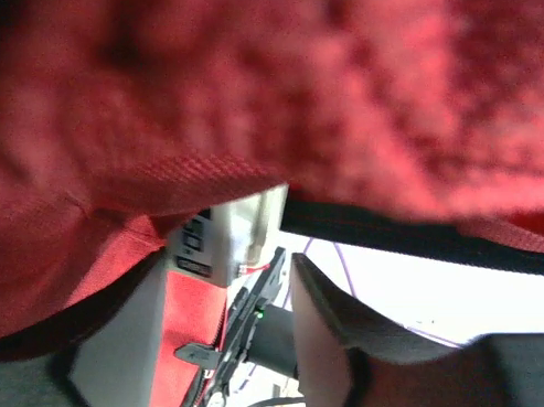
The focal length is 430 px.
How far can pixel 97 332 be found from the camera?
78mm

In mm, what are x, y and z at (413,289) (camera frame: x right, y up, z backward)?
(239, -146, -745)

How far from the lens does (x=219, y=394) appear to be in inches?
16.01

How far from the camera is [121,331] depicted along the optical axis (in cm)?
9.2

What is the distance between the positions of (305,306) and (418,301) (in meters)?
0.700

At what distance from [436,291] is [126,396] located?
0.712 m

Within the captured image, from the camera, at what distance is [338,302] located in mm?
98

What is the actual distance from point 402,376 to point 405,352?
0.025 meters

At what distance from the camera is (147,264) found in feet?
0.418

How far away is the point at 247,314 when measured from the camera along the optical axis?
0.424 meters

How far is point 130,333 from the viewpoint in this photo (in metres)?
0.098

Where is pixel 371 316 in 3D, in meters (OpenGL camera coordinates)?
(0.021, -0.023, -0.091)

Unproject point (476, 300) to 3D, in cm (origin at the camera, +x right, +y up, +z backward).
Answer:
(32.9, -15.7, -71.2)

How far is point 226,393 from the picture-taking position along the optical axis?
0.426 m

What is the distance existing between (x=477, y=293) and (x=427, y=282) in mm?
75

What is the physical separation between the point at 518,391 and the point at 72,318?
0.081 meters

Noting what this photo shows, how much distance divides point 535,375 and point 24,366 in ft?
0.178

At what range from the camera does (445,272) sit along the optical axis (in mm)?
710
